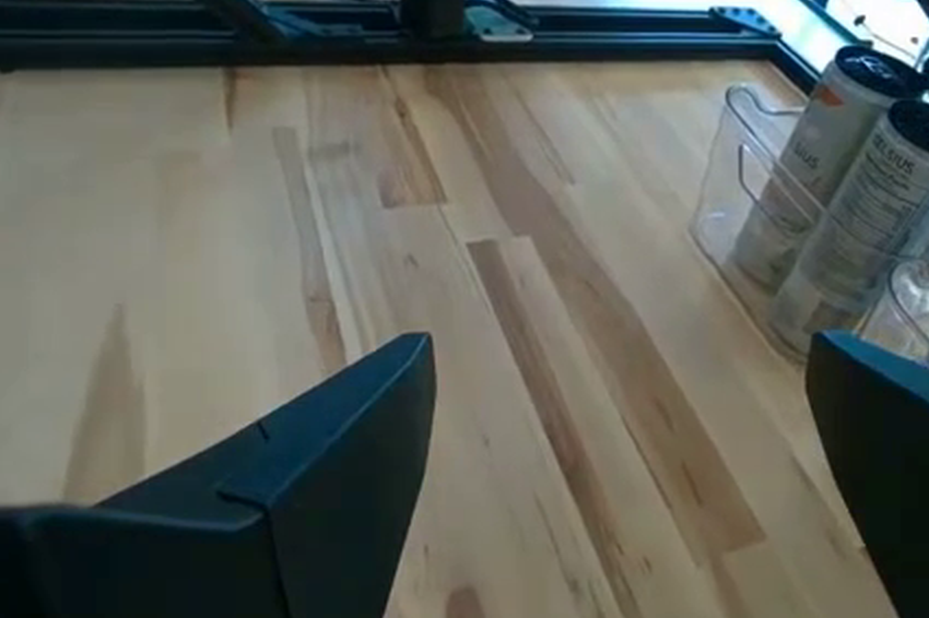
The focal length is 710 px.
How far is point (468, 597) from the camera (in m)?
0.30
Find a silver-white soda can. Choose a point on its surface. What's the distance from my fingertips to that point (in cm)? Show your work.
Where the fingertips would meet: pixel (635, 359), depth: about 10.9 cm
Silver-white soda can: pixel (864, 81), depth: about 38.8 cm
Ahead = object depth - fingertip depth = 38.8 - 10.9 = 27.9 cm
Right of the fingertips: about 15.2 cm
Down from the fingertips: about -10.4 cm
Straight-line distance = sqrt(ahead^2 + right^2 + down^2) = sqrt(27.9^2 + 15.2^2 + (-10.4)^2) = 33.4 cm
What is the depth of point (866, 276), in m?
0.39
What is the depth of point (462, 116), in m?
0.56
